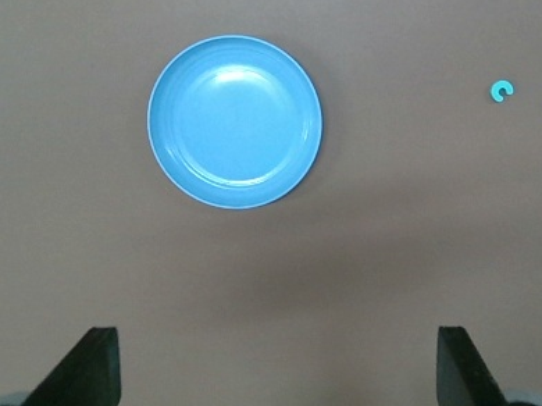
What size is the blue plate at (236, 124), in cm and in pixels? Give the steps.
Real size: about 20.0 cm
Edge pixels: (148, 122), (323, 122)
Size in pixels = 323 - 148 = 175 px
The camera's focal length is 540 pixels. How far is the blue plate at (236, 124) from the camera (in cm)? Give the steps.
Distance = focal length * real size / size in pixels = 540 * 20.0 / 175 = 61.7 cm
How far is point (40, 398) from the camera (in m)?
0.115
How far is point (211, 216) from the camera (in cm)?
65.2
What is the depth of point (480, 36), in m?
0.615
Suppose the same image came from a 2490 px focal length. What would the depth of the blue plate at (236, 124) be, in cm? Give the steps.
Distance = focal length * real size / size in pixels = 2490 * 20.0 / 175 = 284.6 cm
